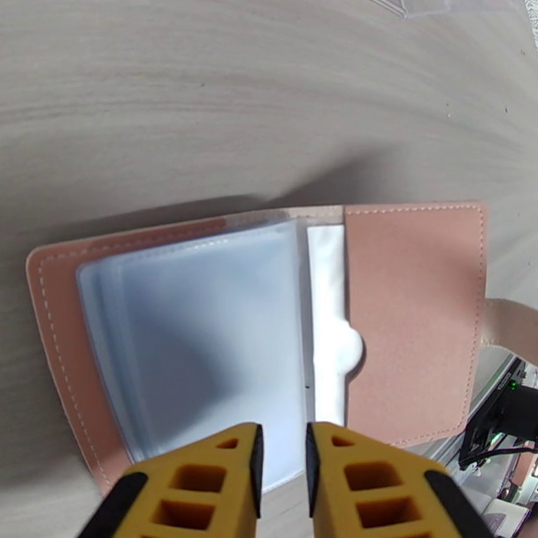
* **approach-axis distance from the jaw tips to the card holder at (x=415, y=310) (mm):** 49
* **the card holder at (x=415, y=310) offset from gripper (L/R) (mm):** right 51
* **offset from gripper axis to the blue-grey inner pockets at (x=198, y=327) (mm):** left 22 and up 24
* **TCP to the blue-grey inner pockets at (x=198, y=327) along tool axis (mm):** 20
